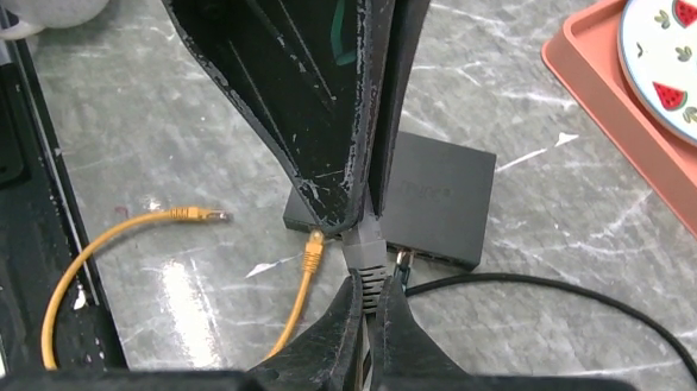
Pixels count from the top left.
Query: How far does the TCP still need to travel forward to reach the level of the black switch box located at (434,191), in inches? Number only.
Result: 7.4
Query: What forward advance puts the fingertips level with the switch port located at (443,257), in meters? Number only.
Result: 0.139
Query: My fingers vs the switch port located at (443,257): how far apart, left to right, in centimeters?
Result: 4.6 right
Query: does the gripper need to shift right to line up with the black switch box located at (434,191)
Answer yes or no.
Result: Yes.
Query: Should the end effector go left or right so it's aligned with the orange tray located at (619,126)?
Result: right
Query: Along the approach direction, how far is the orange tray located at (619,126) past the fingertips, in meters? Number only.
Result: 0.271
